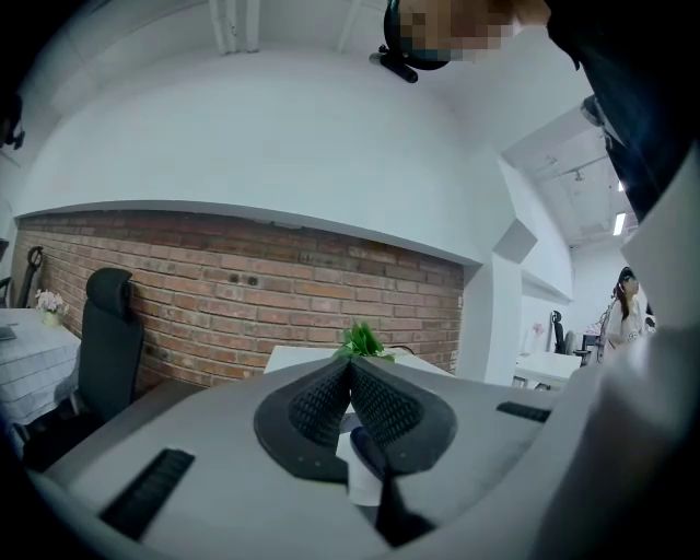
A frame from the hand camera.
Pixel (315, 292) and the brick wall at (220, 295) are 348 millimetres apart.
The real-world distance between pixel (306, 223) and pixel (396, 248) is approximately 406 millimetres.
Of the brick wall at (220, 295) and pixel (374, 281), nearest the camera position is the brick wall at (220, 295).
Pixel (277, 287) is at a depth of 560 millimetres.
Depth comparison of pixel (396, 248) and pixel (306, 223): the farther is pixel (396, 248).
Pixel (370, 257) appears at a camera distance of 679 millimetres.
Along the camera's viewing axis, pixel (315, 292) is 599 millimetres out.
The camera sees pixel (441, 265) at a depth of 799 millimetres.
